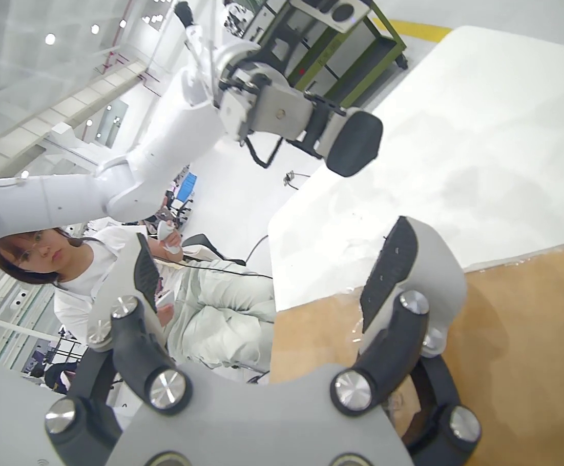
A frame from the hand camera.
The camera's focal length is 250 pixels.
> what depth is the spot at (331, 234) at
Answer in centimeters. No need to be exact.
Along the camera's viewing axis, the spot at (331, 234) is 49 cm out.
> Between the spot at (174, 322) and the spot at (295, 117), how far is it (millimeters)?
The estimated distance from the spot at (174, 322) to the spot at (295, 117) is 901 mm.
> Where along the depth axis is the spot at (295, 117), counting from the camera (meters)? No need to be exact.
From the viewpoint of this photo, the spot at (295, 117) is 0.22 m away.
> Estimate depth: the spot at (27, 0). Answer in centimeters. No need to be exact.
The z-distance from the camera to the spot at (27, 0) is 293 cm.
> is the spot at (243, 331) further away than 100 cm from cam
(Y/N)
N
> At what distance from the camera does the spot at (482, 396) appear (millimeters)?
The spot at (482, 396) lies at roughly 105 mm from the camera.
